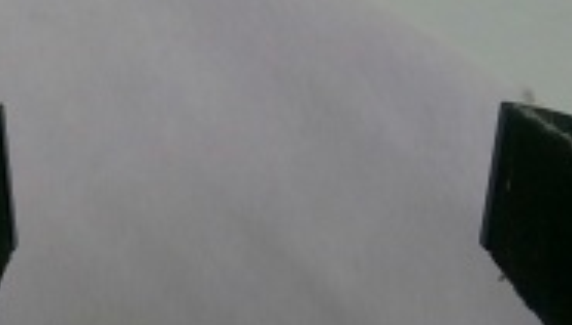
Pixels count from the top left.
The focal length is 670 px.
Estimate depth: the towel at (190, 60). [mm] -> 213
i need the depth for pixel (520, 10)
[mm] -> 227
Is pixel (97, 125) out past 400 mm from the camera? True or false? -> false
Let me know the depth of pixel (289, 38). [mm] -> 219
